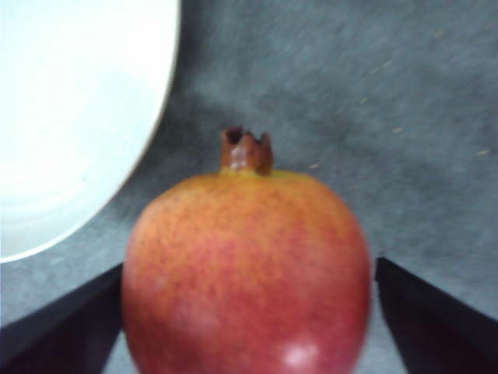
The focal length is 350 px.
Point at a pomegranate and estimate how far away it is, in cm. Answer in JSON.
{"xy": [246, 270], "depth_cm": 7.7}
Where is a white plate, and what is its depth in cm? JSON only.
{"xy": [87, 65], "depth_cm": 14.2}
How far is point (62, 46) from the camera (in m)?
0.142
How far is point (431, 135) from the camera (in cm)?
13.1
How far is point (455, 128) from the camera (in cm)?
13.0
